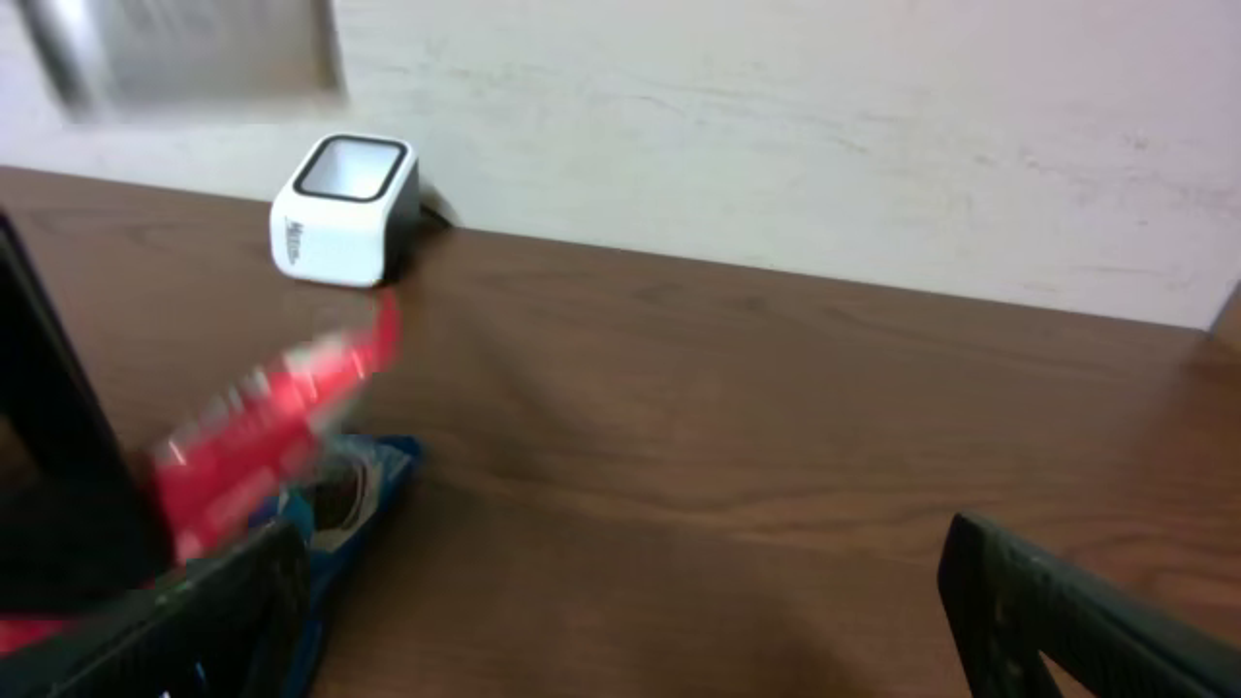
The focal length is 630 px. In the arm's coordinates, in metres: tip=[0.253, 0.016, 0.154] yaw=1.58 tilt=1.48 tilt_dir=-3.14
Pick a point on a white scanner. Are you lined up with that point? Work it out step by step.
White scanner: at (344, 204)
Where the gripper would land, going straight down: below the image
Gap right in the image ≈ -0.194 m
Gap up in the image ≈ 0.380 m
Image right, in the arm's axes = (cos(yaw), sin(yaw)) = (cos(1.58), sin(1.58)) = (-0.009, 1.000)
Image up, in the arm's axes = (-sin(yaw), cos(yaw)) = (-1.000, -0.009)
Move = gap right × image right + gap up × image up = -0.194 × (-0.009, 1.000) + 0.380 × (-1.000, -0.009) = (-0.378, -0.197) m
Target = tip + move = (0.253, 0.016) + (-0.378, -0.197) = (-0.125, -0.181) m
Distance to move = √((-0.378)² + (-0.197)²) = 0.426 m
Lined up (within 0.02 m)? 0.426 ≥ 0.02, so no
